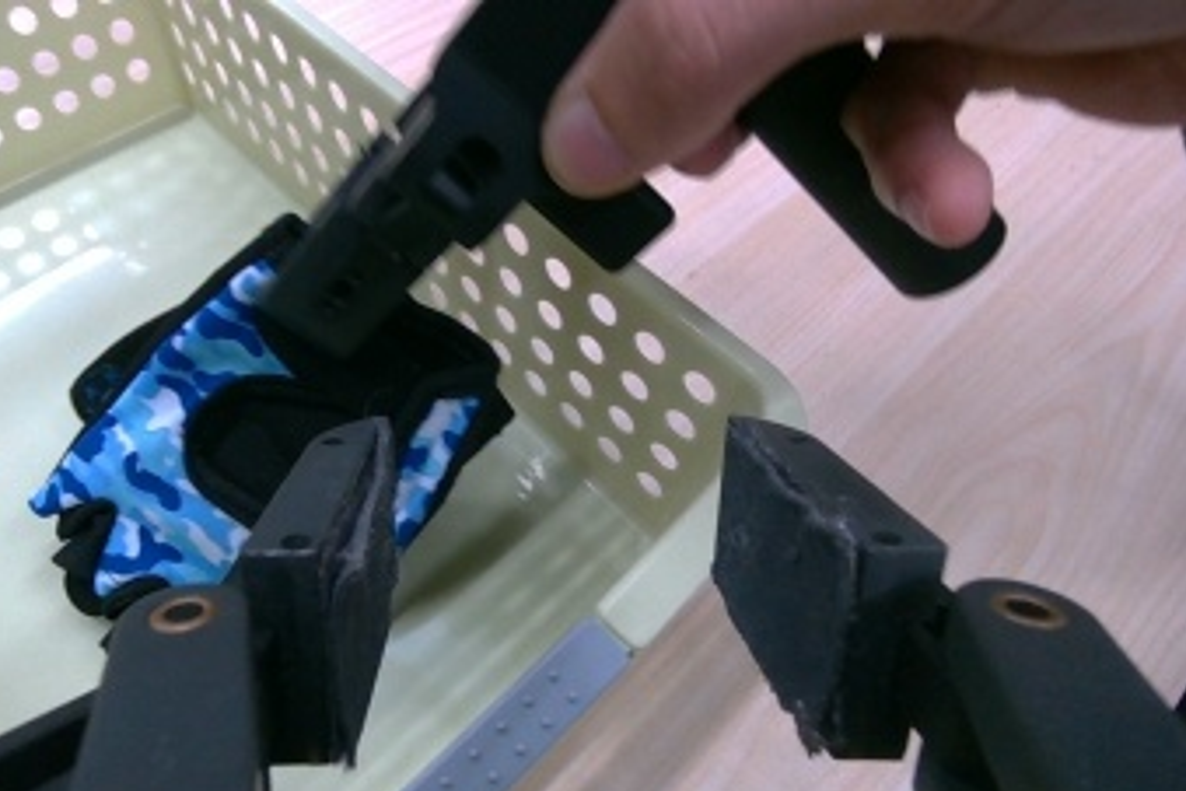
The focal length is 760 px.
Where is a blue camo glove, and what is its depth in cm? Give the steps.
Position in the image: (204, 400)
Edges: (68, 589), (434, 314)
Apparent size = sqrt((434 - 68)**2 + (589 - 314)**2) = 458 px
Real size ~ 12.3 cm
Depth = focal length * real size / apparent size = 760 * 12.3 / 458 = 20.4 cm
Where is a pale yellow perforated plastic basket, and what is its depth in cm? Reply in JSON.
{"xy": [1, 204], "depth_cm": 28.3}
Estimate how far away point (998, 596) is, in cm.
6.7
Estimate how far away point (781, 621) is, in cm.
8.5
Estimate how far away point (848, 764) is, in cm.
19.8
